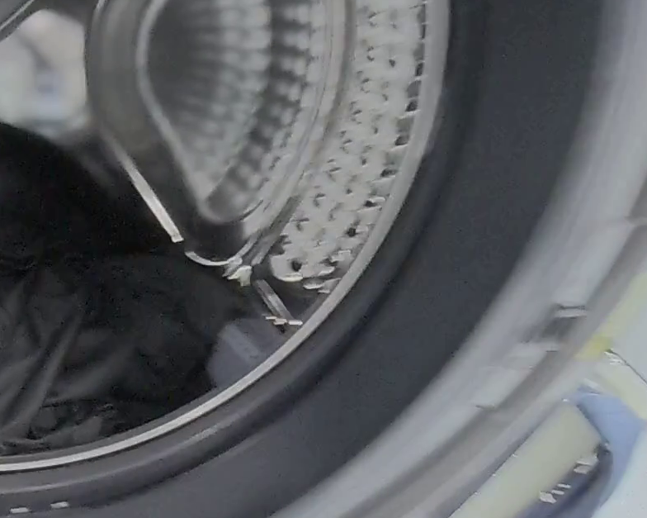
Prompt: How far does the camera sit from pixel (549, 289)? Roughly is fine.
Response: From the viewpoint of this photo, pixel (549, 289) is 15 centimeters away.

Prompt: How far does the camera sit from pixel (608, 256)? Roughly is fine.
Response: From the viewpoint of this photo, pixel (608, 256) is 16 centimeters away.

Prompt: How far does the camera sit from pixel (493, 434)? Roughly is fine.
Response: From the viewpoint of this photo, pixel (493, 434) is 20 centimeters away.

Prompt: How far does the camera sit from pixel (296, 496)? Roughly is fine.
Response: From the viewpoint of this photo, pixel (296, 496) is 15 centimeters away.

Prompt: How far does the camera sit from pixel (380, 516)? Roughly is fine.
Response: From the viewpoint of this photo, pixel (380, 516) is 20 centimeters away.

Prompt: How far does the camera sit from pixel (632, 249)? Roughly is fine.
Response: From the viewpoint of this photo, pixel (632, 249) is 16 centimeters away.

